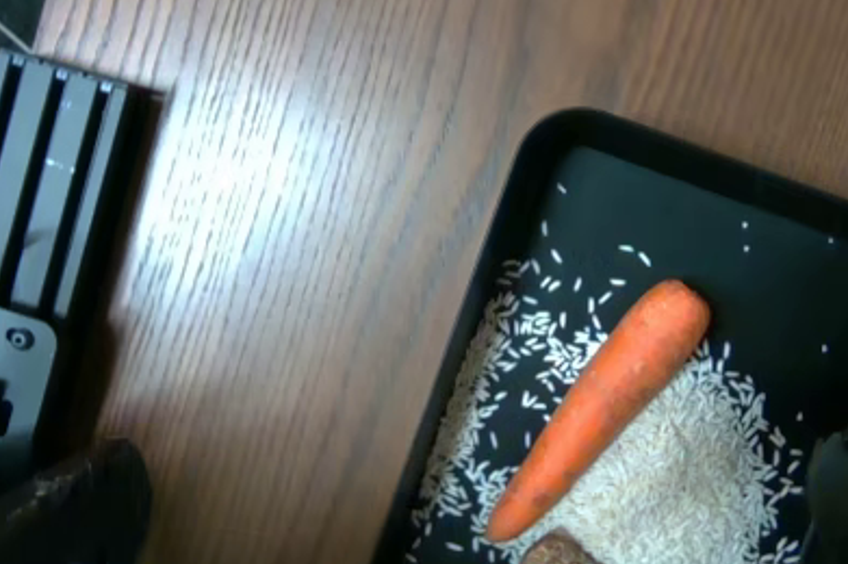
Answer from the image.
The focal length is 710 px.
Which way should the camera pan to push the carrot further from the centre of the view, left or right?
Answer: left
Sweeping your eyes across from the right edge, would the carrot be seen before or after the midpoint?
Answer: before
